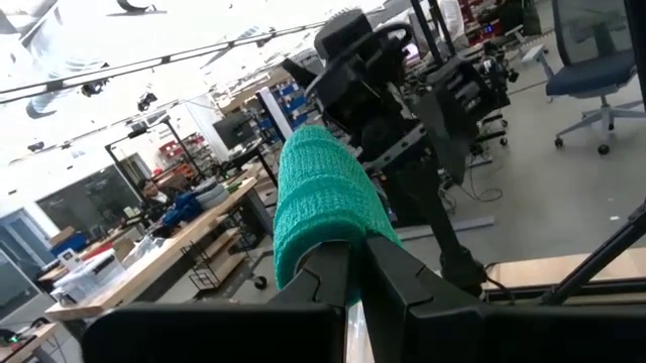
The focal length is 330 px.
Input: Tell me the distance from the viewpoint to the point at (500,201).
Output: 2.399 m
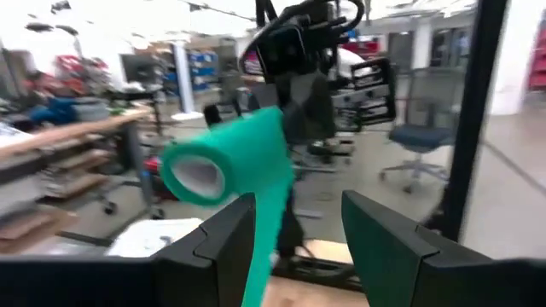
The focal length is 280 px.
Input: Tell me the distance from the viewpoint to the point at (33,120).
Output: 1.527 m
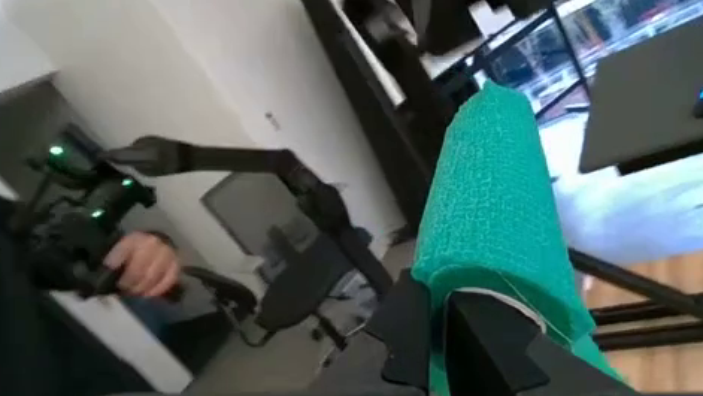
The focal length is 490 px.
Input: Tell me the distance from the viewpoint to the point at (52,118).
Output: 3.298 m
